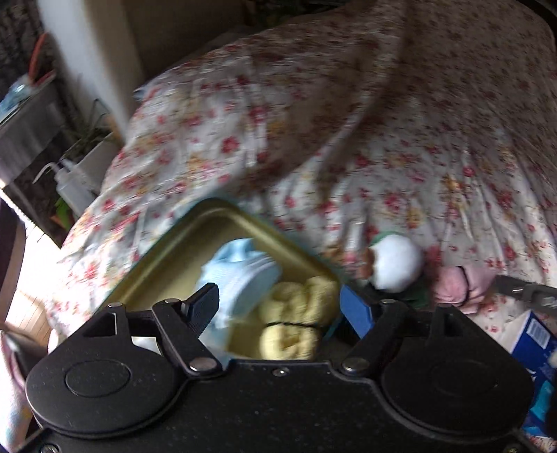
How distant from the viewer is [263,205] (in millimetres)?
318

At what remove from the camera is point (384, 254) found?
0.23m

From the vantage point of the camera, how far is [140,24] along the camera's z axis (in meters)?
0.30

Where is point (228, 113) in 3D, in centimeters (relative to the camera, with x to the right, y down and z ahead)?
(-6.6, -14.4, 30.5)

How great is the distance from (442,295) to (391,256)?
0.09m

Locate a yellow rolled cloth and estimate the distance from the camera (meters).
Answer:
(296, 324), 0.217 meters

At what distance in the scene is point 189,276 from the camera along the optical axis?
0.28 m

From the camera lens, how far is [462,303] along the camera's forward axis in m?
0.23

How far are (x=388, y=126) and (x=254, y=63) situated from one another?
0.764 ft

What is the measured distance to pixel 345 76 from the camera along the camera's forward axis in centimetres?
36.1

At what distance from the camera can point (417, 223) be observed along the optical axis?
0.962 ft

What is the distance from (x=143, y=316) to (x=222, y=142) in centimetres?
27.4

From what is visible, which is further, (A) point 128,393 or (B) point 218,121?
(B) point 218,121

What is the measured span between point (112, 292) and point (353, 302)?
25.7 centimetres

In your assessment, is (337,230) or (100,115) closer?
(337,230)

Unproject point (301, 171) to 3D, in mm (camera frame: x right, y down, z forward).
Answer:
(26, -69, 317)

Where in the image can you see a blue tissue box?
[533, 342]

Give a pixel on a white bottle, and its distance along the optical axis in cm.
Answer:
(73,185), 44.7 cm

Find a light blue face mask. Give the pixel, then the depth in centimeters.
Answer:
(240, 275), 21.1 centimeters

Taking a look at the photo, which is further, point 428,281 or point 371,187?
point 371,187

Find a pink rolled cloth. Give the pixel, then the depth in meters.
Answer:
(463, 282), 0.220 meters

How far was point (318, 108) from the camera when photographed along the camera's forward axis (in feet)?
1.08

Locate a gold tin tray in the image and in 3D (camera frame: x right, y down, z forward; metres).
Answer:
(223, 213), at (-0.070, -0.017, 0.309)
